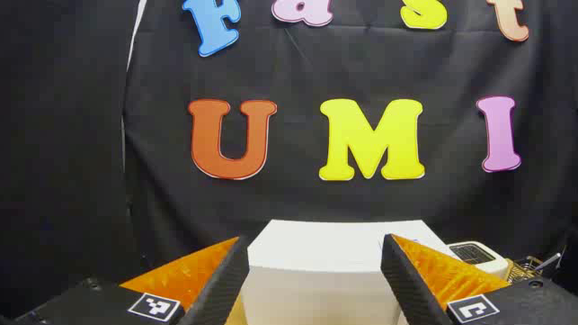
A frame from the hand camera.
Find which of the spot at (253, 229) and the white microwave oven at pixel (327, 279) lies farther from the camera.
the spot at (253, 229)
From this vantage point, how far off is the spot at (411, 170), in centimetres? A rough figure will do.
86 cm
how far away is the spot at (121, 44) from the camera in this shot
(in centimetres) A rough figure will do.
85 cm
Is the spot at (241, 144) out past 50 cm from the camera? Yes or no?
yes
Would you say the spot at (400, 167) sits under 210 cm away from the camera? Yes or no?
yes
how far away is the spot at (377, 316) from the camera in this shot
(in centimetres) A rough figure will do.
46 cm
